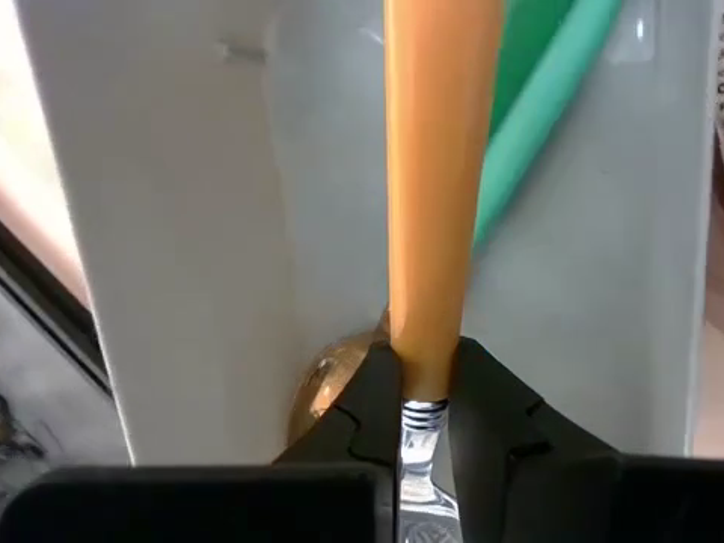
1. Using depth, how far is the point at x=629, y=230 from the point at x=415, y=115?
[a] 184 millimetres
[b] 53 millimetres
[c] 28 millimetres
[d] 98 millimetres
d
2. Guess how far the point at x=510, y=210 is from the lens.
[a] 318 millimetres
[b] 72 millimetres
[c] 152 millimetres
[d] 666 millimetres
c
3. From the camera's point of view, how much farther is the point at x=26, y=82 than the point at x=579, y=192?
[a] 94 millimetres
[b] 62 millimetres
a
4. Camera-to-point at x=629, y=230 range?
[a] 98 millimetres
[b] 69 millimetres
[c] 200 millimetres
[d] 140 millimetres
d
5. The point at x=368, y=110 closer than 80 millimetres to the lens?
[a] Yes
[b] No
b
6. Report the depth value at the point at x=415, y=115.
[a] 72 millimetres
[b] 43 millimetres
a
7. Camera-to-point at x=352, y=423 range?
[a] 69 millimetres
[b] 20 millimetres
[c] 30 millimetres
[d] 45 millimetres
a
